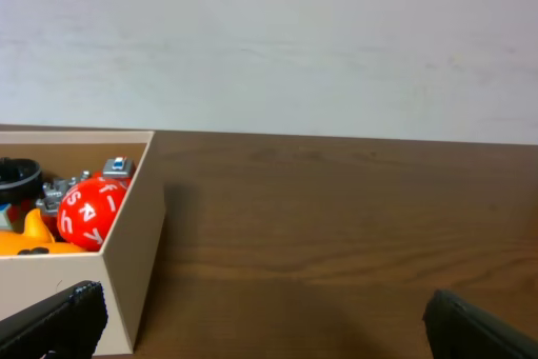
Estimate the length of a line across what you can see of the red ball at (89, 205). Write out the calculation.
Physical size ≈ 5.7 cm
Edge pixels: (72, 243), (102, 178)
Size in pixels = √((102 − 72)² + (243 − 178)²) = 72 px
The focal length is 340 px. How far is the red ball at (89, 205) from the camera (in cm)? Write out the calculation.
Depth = focal length × physical size / size in pixels = 340 × 5.7 / 72 = 26.9 cm
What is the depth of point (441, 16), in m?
0.506
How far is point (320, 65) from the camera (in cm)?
54.5
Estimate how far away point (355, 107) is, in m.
0.584
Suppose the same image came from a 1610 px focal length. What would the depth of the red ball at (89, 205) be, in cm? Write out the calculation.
Depth = focal length × physical size / size in pixels = 1610 × 5.7 / 72 = 127.5 cm
